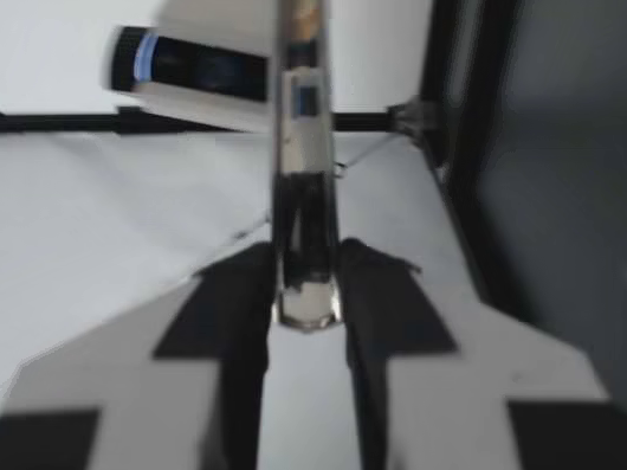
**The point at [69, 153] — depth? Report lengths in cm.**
About 91.1cm

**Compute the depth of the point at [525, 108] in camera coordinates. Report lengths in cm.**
About 65.2cm

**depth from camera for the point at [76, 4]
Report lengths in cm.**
About 92.6cm

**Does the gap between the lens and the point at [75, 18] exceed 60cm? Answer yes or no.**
Yes

